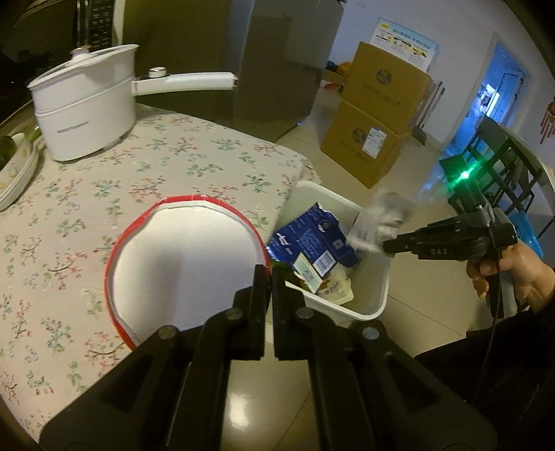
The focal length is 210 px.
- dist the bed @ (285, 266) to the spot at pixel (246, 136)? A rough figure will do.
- not in the image
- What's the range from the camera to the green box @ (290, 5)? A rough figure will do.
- no green box in this image
